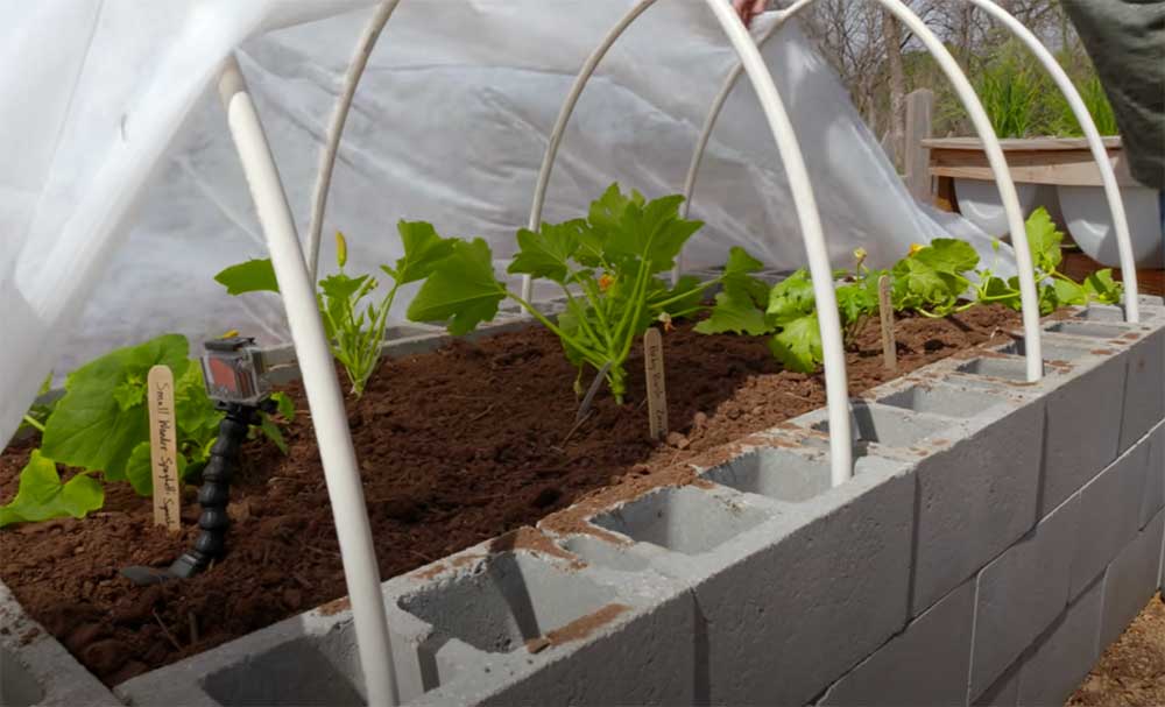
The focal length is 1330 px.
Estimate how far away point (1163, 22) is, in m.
1.33
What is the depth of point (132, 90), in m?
0.85
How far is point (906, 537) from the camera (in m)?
1.19
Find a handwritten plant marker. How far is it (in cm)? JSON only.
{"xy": [163, 447], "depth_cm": 109.1}
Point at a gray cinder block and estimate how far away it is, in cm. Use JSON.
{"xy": [974, 488], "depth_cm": 128.8}
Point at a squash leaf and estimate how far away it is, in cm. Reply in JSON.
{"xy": [104, 408], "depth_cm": 115.1}
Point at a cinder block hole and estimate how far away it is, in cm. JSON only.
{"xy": [507, 603], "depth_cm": 104.3}
